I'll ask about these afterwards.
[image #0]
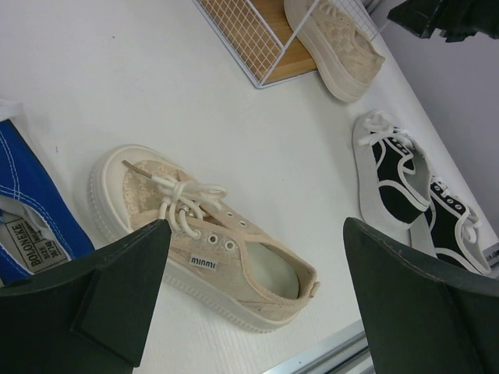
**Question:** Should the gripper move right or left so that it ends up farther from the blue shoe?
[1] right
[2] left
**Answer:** 1

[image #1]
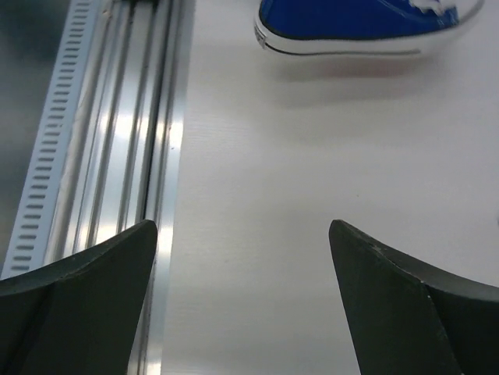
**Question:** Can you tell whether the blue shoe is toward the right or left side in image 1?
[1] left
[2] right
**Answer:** 2

